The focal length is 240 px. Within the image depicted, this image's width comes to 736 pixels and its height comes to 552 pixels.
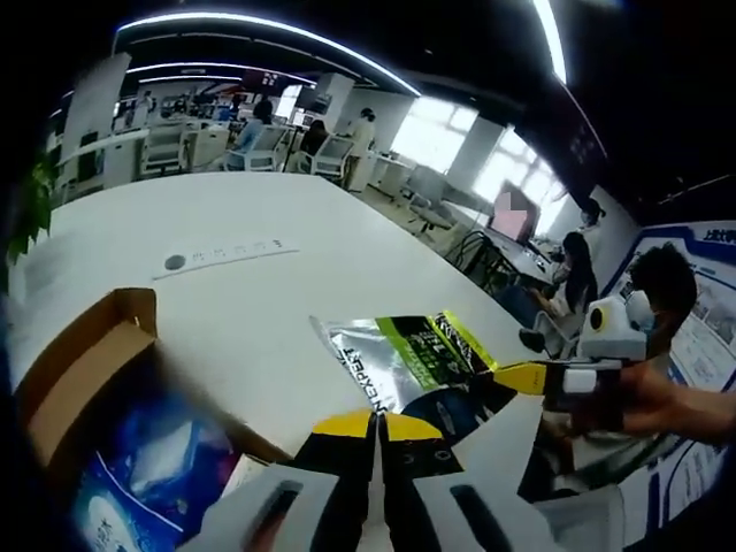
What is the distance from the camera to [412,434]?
0.286 ft

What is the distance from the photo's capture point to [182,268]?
11.55 inches

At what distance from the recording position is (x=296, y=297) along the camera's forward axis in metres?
0.359

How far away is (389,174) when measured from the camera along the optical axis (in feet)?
13.273

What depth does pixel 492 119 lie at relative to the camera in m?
3.079

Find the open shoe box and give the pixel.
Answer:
(87, 368)

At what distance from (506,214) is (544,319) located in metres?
0.842

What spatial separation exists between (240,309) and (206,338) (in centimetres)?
6.8

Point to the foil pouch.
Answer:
(403,357)

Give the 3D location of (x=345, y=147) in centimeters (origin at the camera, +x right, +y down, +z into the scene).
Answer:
(-40.9, -184.9, 251.5)

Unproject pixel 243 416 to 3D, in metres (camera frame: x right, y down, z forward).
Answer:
(-0.136, 0.117, 0.194)

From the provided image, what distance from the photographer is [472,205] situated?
3.831 meters

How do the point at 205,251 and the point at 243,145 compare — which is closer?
the point at 205,251

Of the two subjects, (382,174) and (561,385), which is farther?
(382,174)

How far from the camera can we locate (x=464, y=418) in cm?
19.3

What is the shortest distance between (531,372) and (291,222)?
0.564m

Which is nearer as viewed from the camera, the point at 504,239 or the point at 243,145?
the point at 504,239

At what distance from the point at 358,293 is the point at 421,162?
4497mm

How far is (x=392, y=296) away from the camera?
0.467 m
